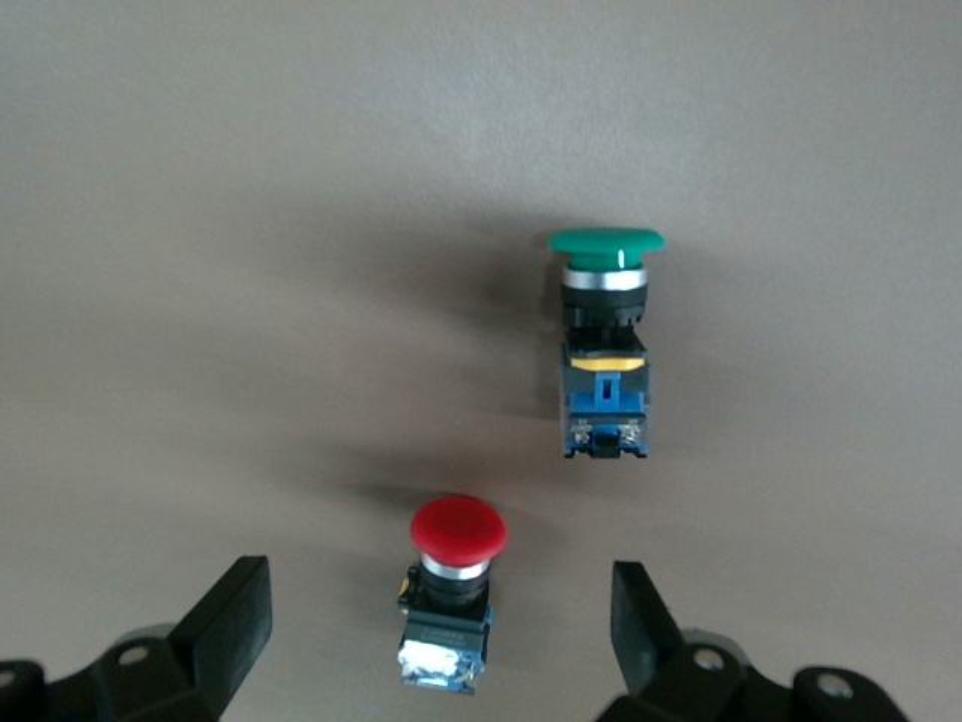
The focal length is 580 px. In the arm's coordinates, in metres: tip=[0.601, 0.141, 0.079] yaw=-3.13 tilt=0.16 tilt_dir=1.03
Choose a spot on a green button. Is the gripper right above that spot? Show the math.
Green button: pixel (605, 346)
Spot straight below the gripper: (474, 455)
Error right in the picture ≈ 0.048 m
Error up in the picture ≈ 0.055 m
Picture right, in the arm's axes = (cos(yaw), sin(yaw)) = (cos(-3.13), sin(-3.13)) = (-1.000, -0.012)
Picture up, in the arm's axes = (-sin(yaw), cos(yaw)) = (0.012, -1.000)
Move = error right · picture right + error up · picture up = 0.048 · (-1.000, -0.012) + 0.055 · (0.012, -1.000) = (-0.047, -0.056) m
Goal = tip + move = (0.601, 0.141) + (-0.047, -0.056) = (0.554, 0.085) m
Distance to move = √((-0.047)² + (-0.056)²) = 0.073 m
Lined up (within 0.02 m)? 0.073 ≥ 0.02, so no
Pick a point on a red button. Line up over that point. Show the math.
Red button: pixel (451, 588)
Spot straight below the gripper: (474, 455)
Error right in the picture ≈ -0.008 m
Error up in the picture ≈ -0.045 m
Picture right, in the arm's axes = (cos(yaw), sin(yaw)) = (cos(-3.13), sin(-3.13)) = (-1.000, -0.012)
Picture up, in the arm's axes = (-sin(yaw), cos(yaw)) = (0.012, -1.000)
Move = error right · picture right + error up · picture up = -0.008 · (-1.000, -0.012) + (-0.045) · (0.012, -1.000) = (0.007, 0.045) m
Goal = tip + move = (0.601, 0.141) + (0.007, 0.045) = (0.608, 0.186) m
Distance to move = √(0.007² + 0.045²) = 0.046 m
Lined up to begin with (within 0.02 m)? 0.046 ≥ 0.02, so no
